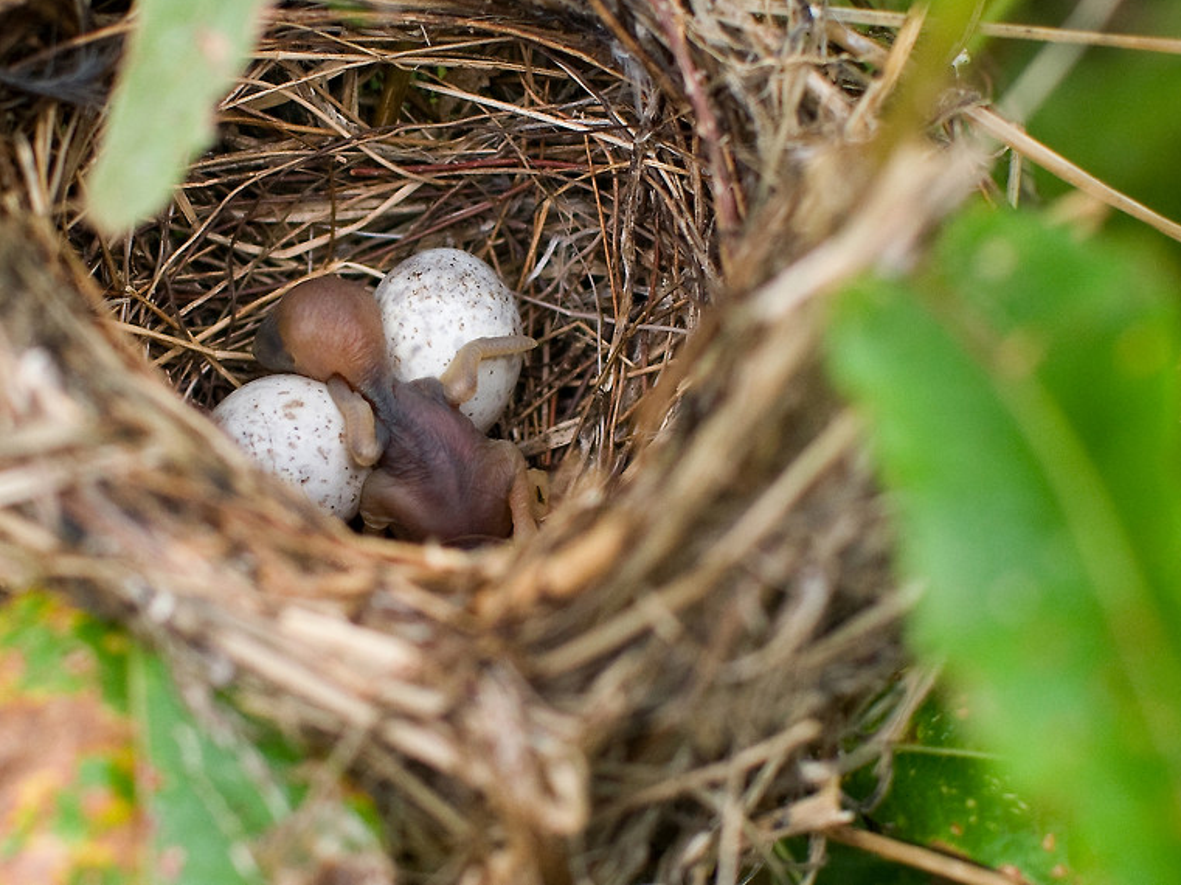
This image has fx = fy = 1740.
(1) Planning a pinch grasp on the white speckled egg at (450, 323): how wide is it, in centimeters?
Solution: 1.4 cm
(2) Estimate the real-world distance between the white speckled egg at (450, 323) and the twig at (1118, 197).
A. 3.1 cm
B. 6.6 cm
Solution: B.
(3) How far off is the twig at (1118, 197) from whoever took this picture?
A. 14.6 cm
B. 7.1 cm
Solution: A.
